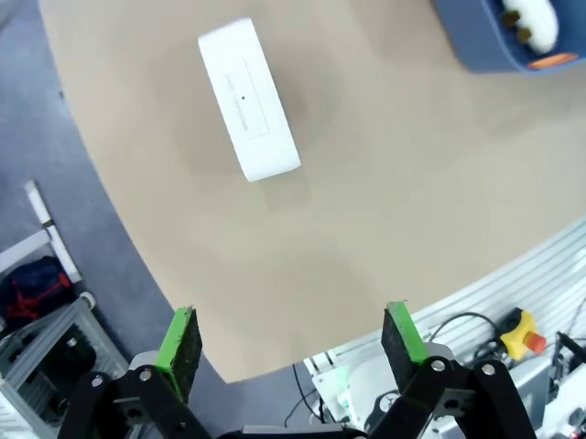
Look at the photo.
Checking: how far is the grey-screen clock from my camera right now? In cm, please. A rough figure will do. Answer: 25
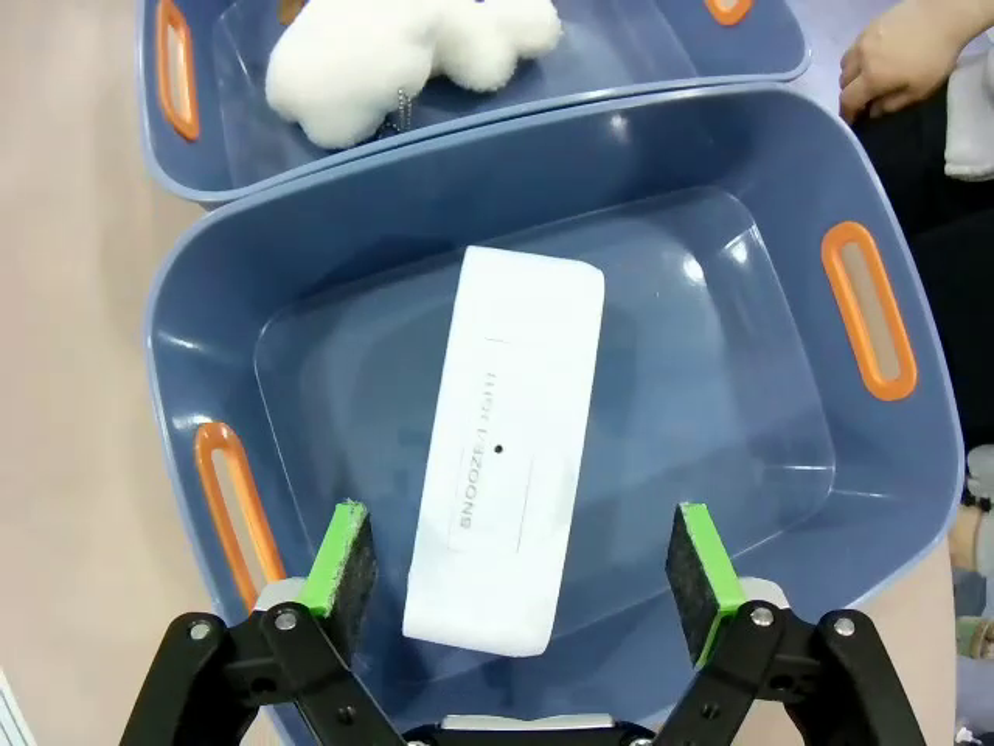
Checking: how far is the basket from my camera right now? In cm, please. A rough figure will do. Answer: 21
